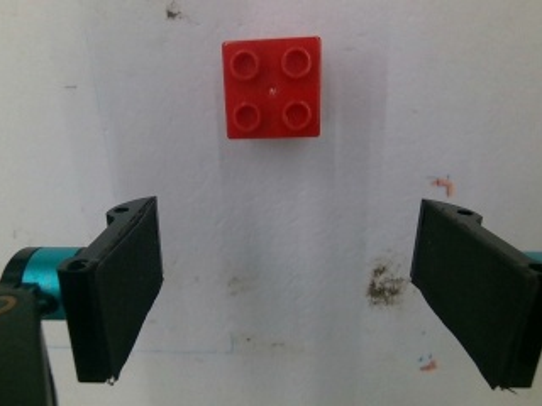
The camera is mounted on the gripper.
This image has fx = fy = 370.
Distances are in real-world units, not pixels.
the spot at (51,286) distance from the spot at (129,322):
1.8 centimeters
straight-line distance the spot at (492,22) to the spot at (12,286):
17.8 centimeters
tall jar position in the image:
tall jar not found
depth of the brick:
11.5 centimeters
